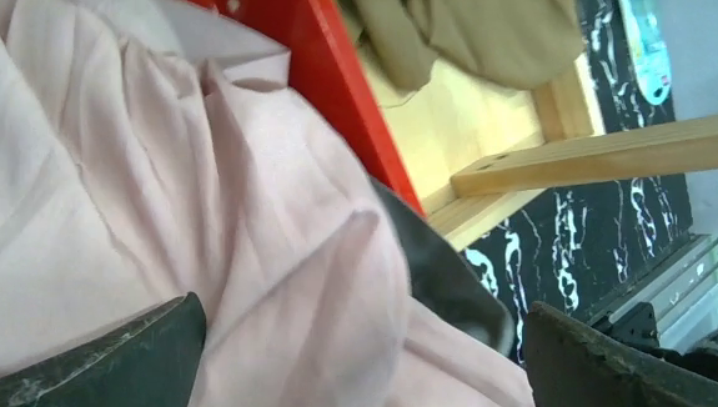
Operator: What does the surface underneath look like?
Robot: It is a black surface with white marble-like veins.
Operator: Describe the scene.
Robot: Pale pink fabric lies in folds across the left and bottom of the view, next to a red edge. Beyond it is a light wooden frame or box with olive-brown fabric in it, on a black surface with white veining. Dark gripper fingers show at the bottom corners.
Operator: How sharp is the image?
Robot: Somewhat soft and blurry
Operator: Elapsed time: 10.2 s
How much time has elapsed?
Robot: 10.2 seconds
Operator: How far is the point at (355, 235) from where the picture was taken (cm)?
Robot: 17.4
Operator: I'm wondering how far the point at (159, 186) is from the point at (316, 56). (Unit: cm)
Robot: 12.7
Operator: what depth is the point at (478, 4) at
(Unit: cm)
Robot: 39.6
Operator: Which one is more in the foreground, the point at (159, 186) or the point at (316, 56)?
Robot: point at (159, 186)
